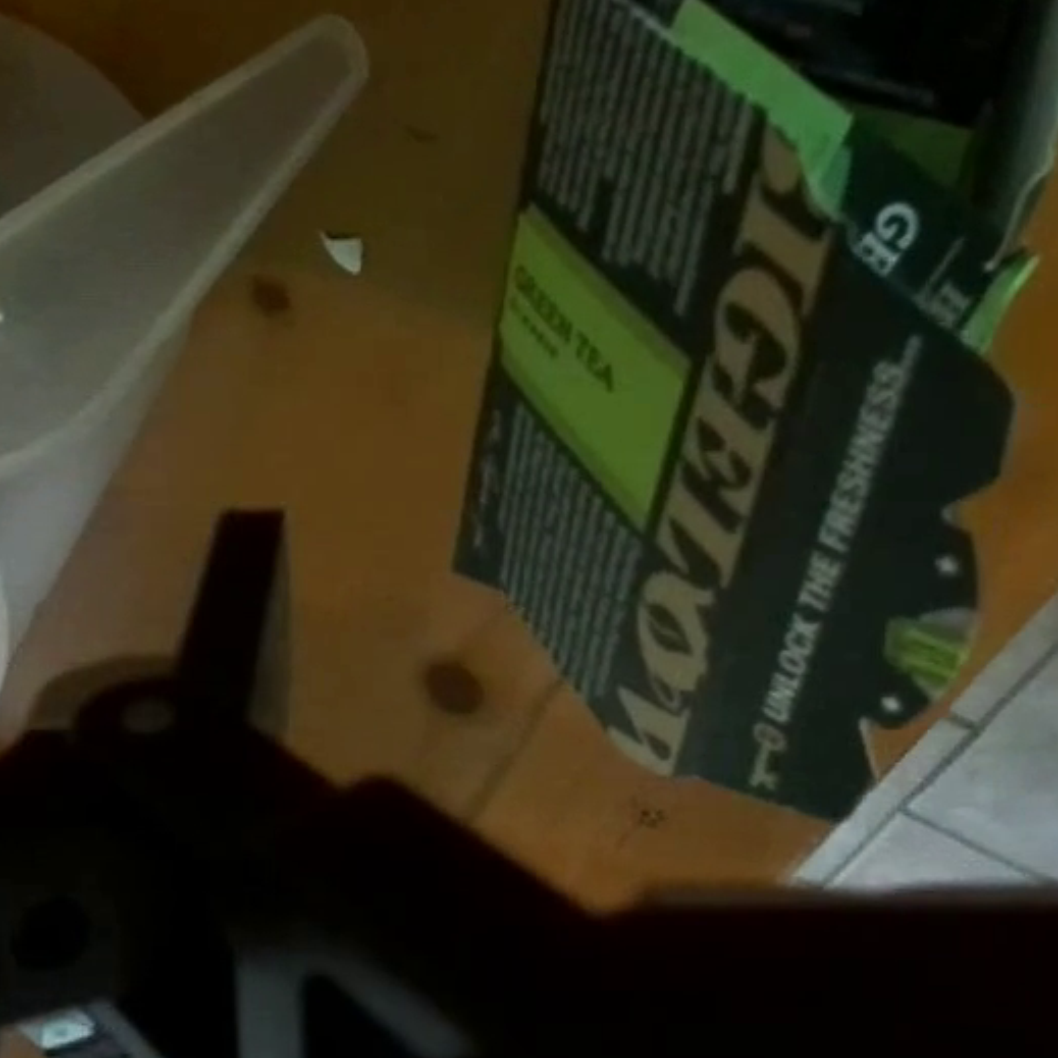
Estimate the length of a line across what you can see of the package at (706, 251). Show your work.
Physical span: about 7.3 cm
Endpoints: (517, 214), (1004, 311)
Span in the image = sqrt((1004 - 517)^2 + (311 - 214)^2) = 497 px
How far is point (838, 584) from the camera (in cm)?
17.7
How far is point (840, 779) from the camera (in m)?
0.191
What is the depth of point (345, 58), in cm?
28.7
